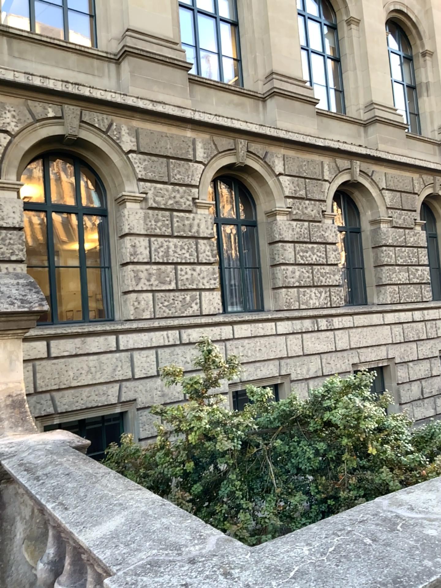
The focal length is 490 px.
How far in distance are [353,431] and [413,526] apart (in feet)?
4.42

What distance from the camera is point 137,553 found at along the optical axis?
134 cm

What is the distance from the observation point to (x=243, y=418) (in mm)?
2949

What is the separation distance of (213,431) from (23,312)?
1631 mm

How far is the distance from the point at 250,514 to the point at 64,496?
1.23m

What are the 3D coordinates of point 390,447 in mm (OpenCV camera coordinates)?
(1003, 940, 2873)

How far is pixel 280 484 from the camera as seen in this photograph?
2.94m

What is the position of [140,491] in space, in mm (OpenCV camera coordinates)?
(-287, 737, 1771)

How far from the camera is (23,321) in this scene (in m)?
3.44

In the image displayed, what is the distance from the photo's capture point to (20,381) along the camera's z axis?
3453mm

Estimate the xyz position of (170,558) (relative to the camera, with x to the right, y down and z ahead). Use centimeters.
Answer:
(-13, 71, 129)

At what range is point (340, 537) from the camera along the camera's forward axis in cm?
134

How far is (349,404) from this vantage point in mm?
2742

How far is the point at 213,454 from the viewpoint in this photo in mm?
2982

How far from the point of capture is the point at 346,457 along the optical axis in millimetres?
2803
